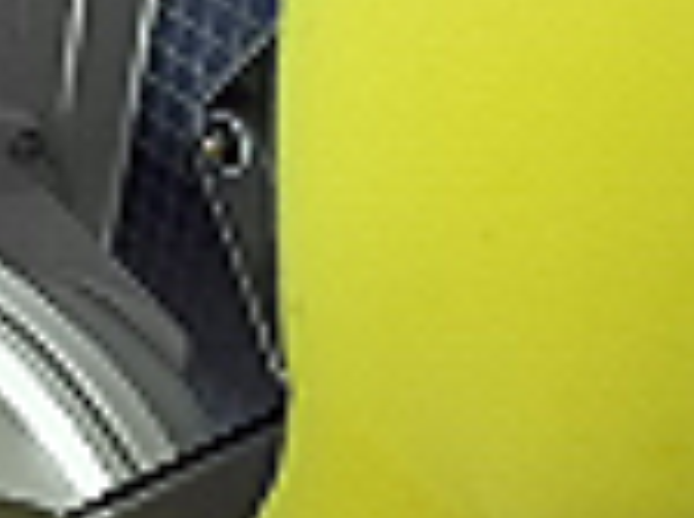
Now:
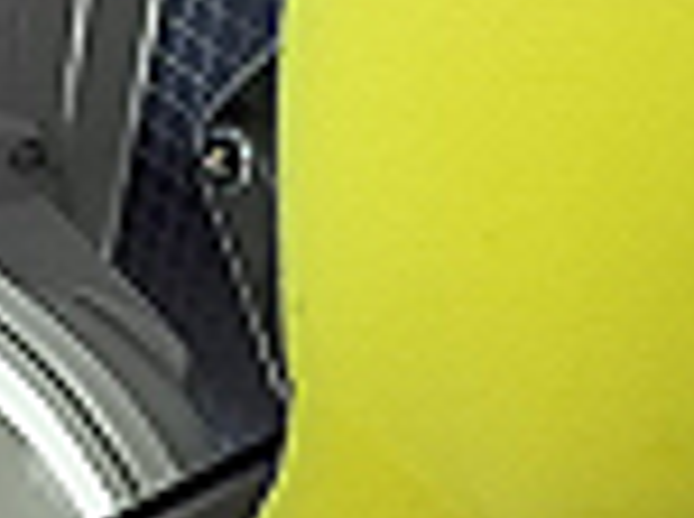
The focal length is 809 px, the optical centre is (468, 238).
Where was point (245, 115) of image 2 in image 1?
[244, 103]
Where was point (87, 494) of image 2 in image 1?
[88, 477]
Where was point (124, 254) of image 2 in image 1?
[124, 245]
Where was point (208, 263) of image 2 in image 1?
[208, 254]
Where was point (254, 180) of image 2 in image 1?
[254, 168]
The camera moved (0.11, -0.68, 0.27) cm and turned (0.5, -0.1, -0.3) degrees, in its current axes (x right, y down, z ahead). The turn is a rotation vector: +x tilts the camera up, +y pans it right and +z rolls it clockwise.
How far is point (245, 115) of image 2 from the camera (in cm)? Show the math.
Same point in image 1: (244, 103)
Lens distortion: small
With the camera's turn undone = (244, 103) rotated by (-0.5, 0.1, 0.3) degrees = (247, 109)
Parallax in y = 109 − 115 = -6 px, too small to triangulate
Depth ≈ 66.9 cm
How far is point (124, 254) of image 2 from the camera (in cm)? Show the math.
Same point in image 1: (124, 245)
Lens distortion: small
With the camera's turn undone = (124, 245) rotated by (-0.5, 0.1, 0.3) degrees = (126, 250)
Parallax in y = 250 − 254 = -4 px, too small to triangulate
Depth ≈ 127.7 cm
